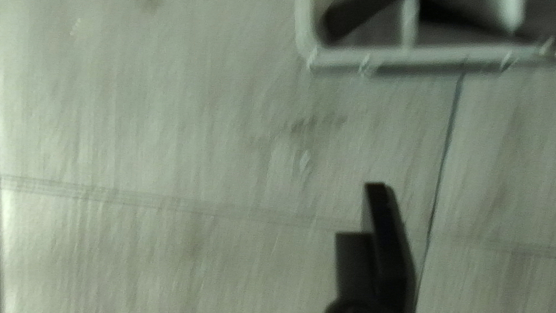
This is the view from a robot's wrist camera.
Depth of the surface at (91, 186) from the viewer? It's 0.417 metres away.
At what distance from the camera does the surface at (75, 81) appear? 0.403 metres from the camera.
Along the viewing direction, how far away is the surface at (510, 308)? The camera is 0.405 metres from the surface at (510, 308).
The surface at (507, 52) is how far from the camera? I'd estimate 0.273 metres.
